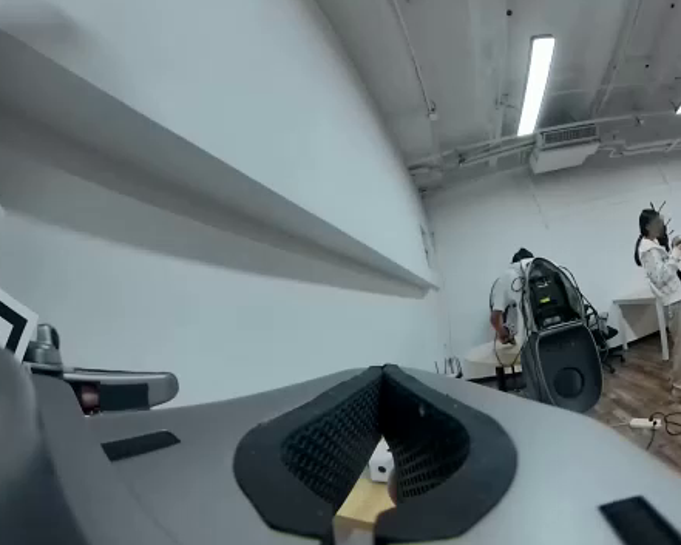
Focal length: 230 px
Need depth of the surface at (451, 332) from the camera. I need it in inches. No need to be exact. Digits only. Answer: 119
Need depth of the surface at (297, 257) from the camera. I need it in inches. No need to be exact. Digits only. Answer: 32
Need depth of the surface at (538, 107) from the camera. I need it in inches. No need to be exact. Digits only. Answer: 54
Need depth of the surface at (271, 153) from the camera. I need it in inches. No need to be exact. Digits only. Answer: 21
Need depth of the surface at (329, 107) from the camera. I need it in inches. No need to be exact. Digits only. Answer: 36
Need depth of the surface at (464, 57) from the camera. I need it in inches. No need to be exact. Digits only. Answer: 54
